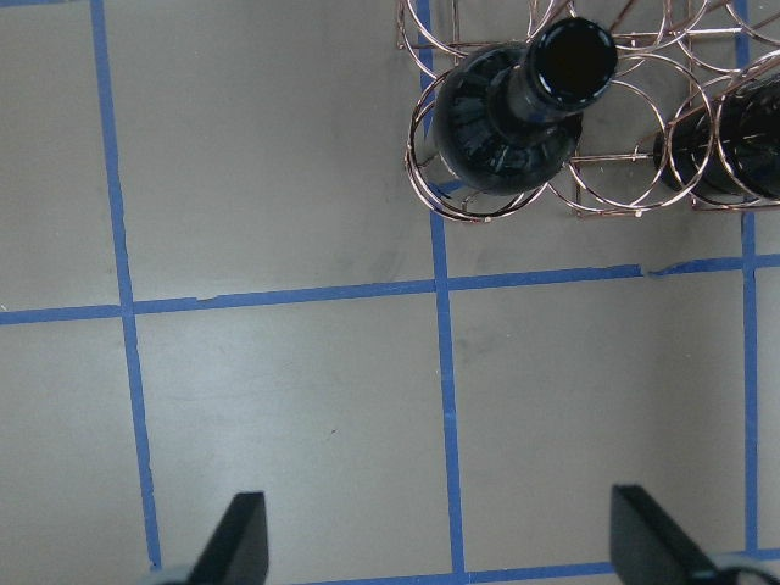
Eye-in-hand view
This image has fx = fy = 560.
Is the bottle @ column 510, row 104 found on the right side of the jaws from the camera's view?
yep
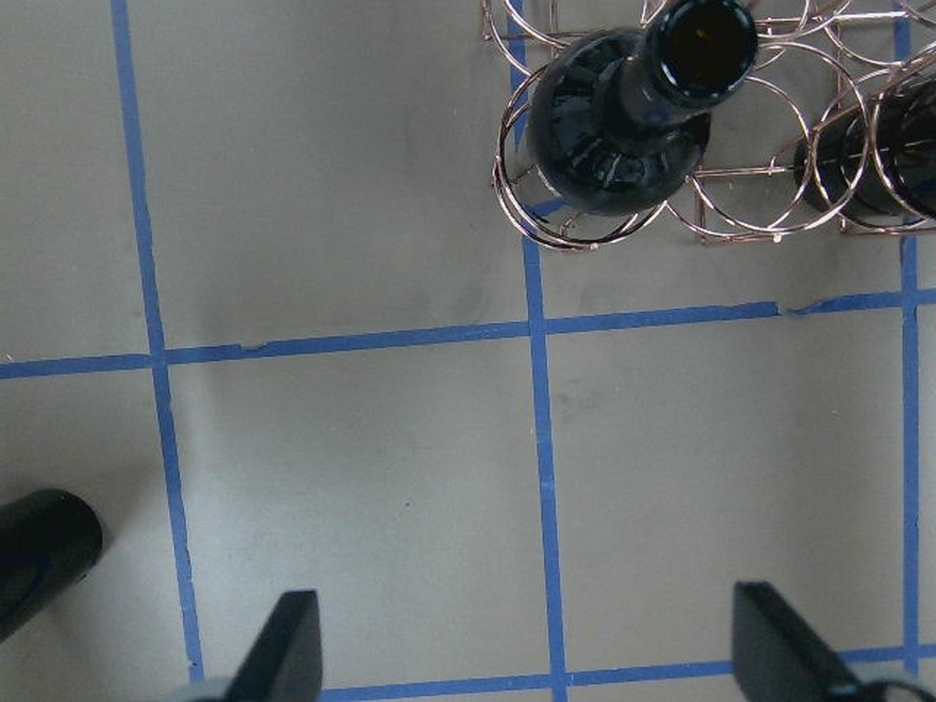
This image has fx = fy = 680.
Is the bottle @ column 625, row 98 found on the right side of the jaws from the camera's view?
yep
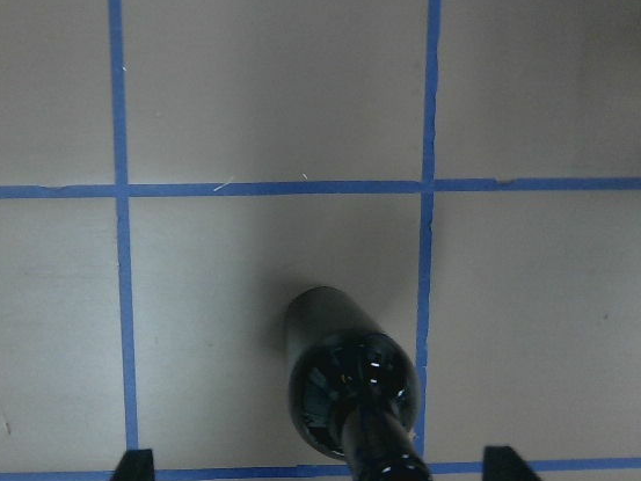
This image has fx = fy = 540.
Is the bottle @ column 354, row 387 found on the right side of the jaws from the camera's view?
yep
